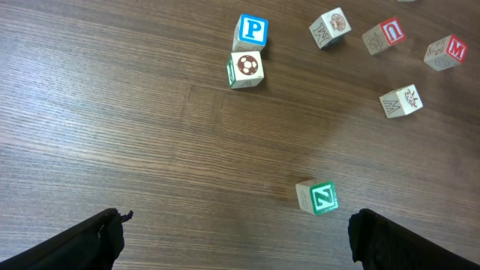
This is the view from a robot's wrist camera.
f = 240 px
(1) Is the arch-letter cube located at (445, 53) lost if only the left half of the frame is kept?
Solution: Yes.
(2) Which direction, right or left, in the image should the football-picture cube located at (244, 64) be carried to place it onto the arch-letter cube located at (445, 53)?
Solution: Right.
